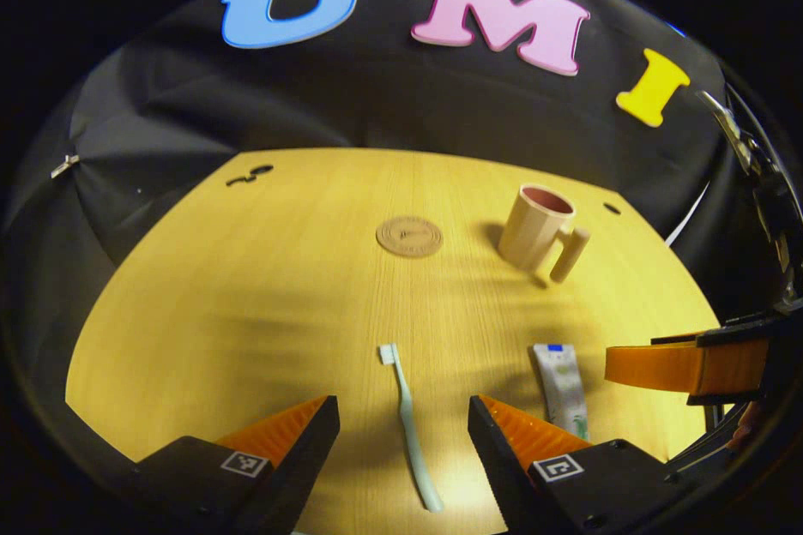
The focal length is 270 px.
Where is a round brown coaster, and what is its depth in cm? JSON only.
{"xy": [409, 237], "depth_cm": 37.6}
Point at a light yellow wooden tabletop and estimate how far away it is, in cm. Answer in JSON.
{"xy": [246, 309], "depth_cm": 26.6}
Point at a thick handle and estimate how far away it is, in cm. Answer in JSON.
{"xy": [570, 254], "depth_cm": 26.2}
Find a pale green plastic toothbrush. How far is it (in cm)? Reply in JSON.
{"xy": [409, 429], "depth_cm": 19.5}
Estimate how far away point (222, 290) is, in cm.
28.0
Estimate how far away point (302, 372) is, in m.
0.226
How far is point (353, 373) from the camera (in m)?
0.232
